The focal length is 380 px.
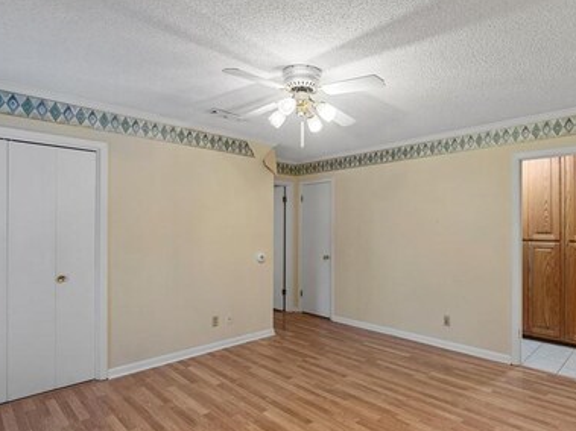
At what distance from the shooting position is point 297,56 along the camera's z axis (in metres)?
2.32

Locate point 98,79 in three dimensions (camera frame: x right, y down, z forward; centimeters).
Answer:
(-133, -96, 288)

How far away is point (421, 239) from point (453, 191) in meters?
0.64

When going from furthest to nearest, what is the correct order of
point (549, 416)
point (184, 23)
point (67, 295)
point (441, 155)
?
point (441, 155) → point (67, 295) → point (549, 416) → point (184, 23)

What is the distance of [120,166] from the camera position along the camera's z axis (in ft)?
11.6

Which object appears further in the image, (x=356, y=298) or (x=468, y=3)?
(x=356, y=298)

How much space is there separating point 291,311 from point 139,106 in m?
3.63

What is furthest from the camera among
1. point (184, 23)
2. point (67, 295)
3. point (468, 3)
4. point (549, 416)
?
point (67, 295)

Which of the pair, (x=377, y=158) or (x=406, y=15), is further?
(x=377, y=158)

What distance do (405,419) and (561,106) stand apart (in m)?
2.81

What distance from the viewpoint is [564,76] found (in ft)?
8.04

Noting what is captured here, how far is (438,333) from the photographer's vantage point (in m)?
4.03

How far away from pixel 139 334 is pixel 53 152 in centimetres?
170

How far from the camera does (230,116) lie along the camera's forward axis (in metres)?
3.57

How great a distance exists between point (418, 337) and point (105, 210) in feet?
11.4

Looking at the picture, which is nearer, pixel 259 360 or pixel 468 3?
pixel 468 3

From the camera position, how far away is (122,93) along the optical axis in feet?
10.4

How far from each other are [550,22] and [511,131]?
190 centimetres

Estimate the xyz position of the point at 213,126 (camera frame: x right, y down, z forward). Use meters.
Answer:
(-0.74, -0.90, 4.04)

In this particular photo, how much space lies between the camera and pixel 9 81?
295cm

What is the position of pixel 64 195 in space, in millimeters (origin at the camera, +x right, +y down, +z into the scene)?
(-1783, -154, 3255)

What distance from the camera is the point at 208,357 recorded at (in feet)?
12.6

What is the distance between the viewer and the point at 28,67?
270 centimetres
